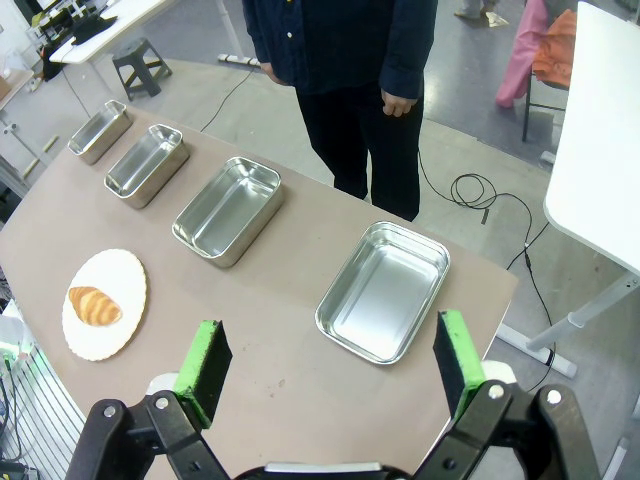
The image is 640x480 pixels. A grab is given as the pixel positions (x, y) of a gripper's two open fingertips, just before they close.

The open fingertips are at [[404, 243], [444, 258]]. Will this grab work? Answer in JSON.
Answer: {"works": false, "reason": "too_narrow"}

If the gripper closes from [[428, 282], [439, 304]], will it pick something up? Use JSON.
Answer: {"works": false, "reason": "off_balance"}

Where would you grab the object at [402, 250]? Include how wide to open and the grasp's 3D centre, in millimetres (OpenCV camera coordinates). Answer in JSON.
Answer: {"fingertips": [[337, 267], [363, 277]], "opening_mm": 41, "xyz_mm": [43, 37, 517]}

